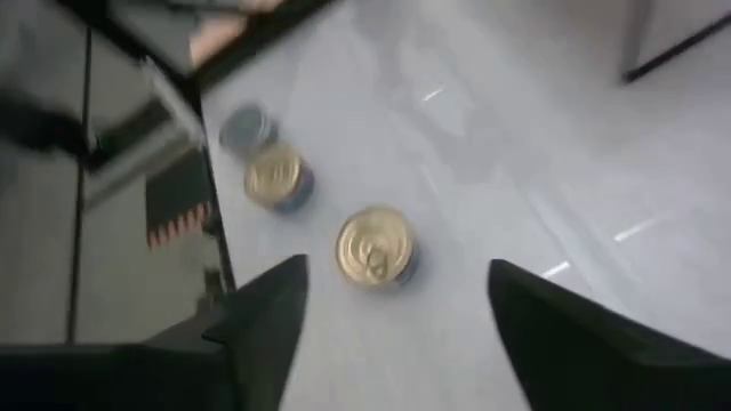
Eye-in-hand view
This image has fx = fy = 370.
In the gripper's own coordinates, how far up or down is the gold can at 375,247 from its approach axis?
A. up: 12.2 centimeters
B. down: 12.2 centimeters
B
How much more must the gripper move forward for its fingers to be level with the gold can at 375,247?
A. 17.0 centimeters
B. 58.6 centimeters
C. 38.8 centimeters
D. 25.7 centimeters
D
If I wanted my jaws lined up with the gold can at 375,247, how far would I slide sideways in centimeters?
Left: 0.2 centimeters.
